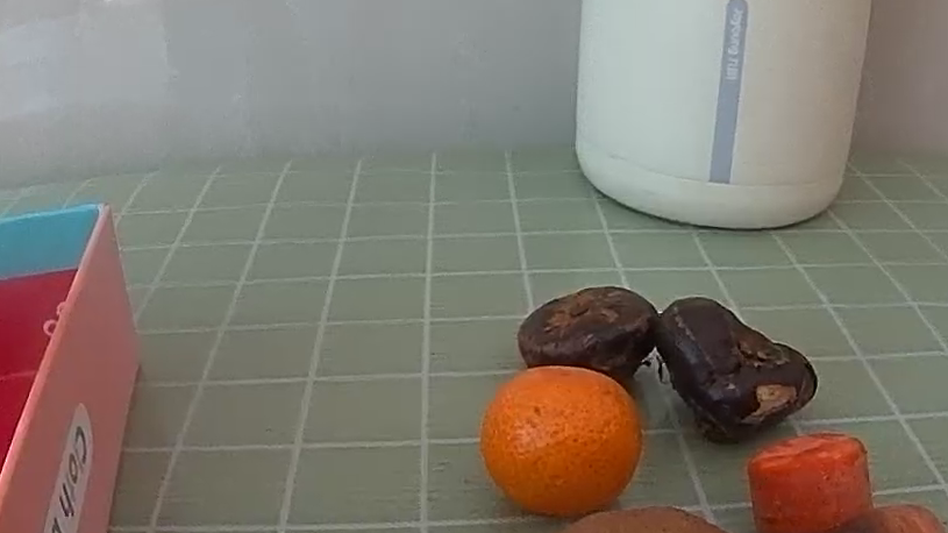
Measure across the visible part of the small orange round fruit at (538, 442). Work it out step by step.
Actual size ≈ 3.9 cm
Opposite edges: (479, 442), (641, 442)
Apparent size = 641 - 479 = 162 px
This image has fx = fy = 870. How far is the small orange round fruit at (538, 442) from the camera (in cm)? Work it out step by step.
Distance = focal length × actual size / apparent size = 870 × 3.9 / 162 = 20.9 cm
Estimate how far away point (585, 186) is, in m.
0.399
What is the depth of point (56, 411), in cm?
16.9
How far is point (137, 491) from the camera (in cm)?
21.8
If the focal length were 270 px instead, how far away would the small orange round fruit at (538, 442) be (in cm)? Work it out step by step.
Distance = focal length × actual size / apparent size = 270 × 3.9 / 162 = 6.5 cm
